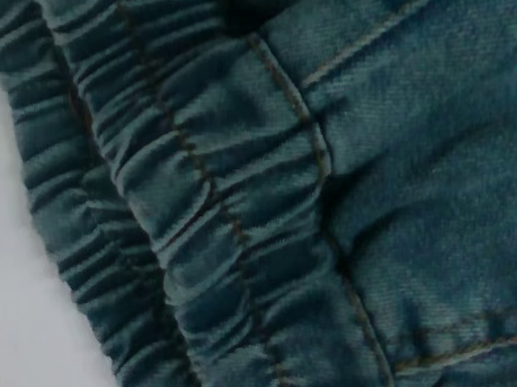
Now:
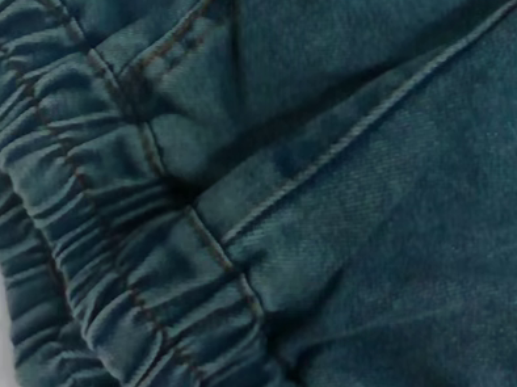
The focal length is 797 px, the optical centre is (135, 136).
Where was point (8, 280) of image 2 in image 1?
[17, 112]
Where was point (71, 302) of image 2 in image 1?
[99, 138]
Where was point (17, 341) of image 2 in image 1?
[32, 185]
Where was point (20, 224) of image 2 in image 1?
[34, 45]
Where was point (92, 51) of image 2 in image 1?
out of view
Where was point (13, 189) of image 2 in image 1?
out of view
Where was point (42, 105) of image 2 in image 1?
out of view
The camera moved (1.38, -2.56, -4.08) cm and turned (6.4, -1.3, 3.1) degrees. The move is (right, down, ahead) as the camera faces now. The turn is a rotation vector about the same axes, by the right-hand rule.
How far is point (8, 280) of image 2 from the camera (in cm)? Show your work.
Match in image 1: (17, 112)
Lens distortion: small
Corrected for the turn = (17, 112) rotated by (-6.4, 1.3, -3.1) degrees = (36, 207)
Disparity in y = 207 − 280 = -73 px
Pixels from centre = 207 − 136 = 71 px
Depth = (focal length × move down − pixels from centre × move ahead) / disparity = (797 × (-2.56) − 71 × (-4.08)) / (-73) = (-2040.32 − (-289.68)) / (-73) = -1750.64 / (-73) = 24.0 cm
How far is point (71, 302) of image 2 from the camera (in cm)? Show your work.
Match in image 1: (99, 138)
Lens distortion: small
Corrected for the turn = (99, 138) rotated by (-6.4, 1.3, -3.1) degrees = (120, 229)
Disparity in y = 229 − 302 = -73 px
Pixels from centre = 229 − 136 = 93 px
Depth = (focal length × move down − pixels from centre × move ahead) / disparity = (797 × (-2.56) − 93 × (-4.08)) / (-73) = (-2040.32 − (-379.44)) / (-73) = -1660.88 / (-73) = 22.8 cm
